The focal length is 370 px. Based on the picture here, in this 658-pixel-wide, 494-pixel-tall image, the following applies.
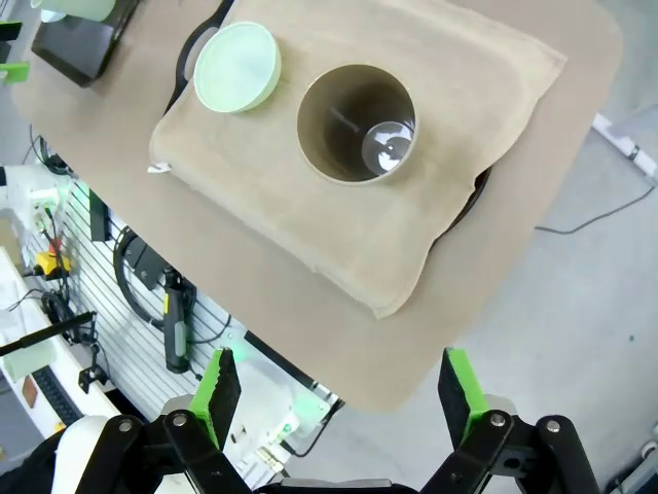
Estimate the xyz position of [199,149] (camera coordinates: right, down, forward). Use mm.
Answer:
(-174, -142, 462)

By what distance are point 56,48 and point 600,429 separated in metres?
2.131

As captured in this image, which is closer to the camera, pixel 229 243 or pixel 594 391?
pixel 229 243

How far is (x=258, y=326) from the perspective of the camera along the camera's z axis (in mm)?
486

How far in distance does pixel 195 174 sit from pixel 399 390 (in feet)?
1.258

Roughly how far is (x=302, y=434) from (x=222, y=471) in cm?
63.0

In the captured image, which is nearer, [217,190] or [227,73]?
[227,73]

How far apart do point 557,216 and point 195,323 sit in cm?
113.1

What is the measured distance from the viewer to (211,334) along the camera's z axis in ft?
2.274

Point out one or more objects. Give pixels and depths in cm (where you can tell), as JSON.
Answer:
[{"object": "floor", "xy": [576, 309], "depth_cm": 109.8}, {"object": "brown cup", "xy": [357, 124]}, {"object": "mat", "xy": [453, 134], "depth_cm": 36.5}]

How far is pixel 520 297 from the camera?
116.2 centimetres

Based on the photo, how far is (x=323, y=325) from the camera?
1.494 ft

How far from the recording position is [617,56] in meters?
0.292

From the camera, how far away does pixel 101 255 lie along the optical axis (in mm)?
773

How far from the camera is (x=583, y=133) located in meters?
0.326

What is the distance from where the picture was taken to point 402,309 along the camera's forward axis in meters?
0.421

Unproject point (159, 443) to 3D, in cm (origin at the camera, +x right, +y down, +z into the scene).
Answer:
(-5.0, 5.4, 9.1)

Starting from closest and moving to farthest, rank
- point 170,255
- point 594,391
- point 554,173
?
1. point 554,173
2. point 170,255
3. point 594,391
